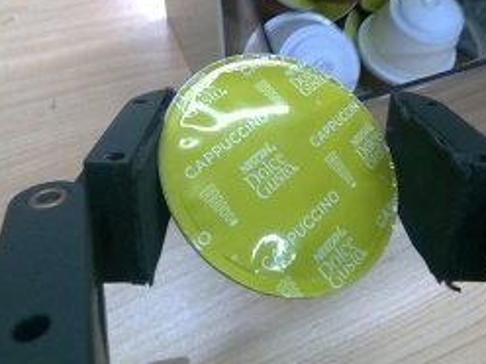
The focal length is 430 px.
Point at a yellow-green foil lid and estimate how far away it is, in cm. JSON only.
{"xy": [279, 177], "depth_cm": 7.8}
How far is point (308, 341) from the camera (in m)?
0.179
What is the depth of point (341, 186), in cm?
8.1
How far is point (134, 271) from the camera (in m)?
0.076
